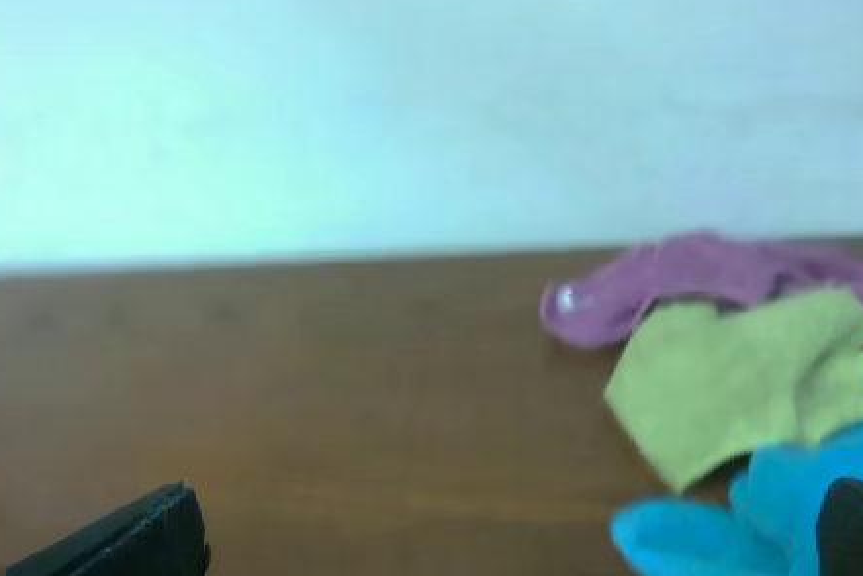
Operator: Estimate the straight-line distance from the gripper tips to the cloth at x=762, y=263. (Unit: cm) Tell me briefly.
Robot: The fingertips are 44.8 cm from the cloth at x=762, y=263.
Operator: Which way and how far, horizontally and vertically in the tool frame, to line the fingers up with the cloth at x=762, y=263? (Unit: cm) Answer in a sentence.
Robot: It's 19.9 cm to the right and 10.7 cm down in the gripper's frame.
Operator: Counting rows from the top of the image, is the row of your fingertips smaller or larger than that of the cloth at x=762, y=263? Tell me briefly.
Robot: The row number is larger for the fingertips.
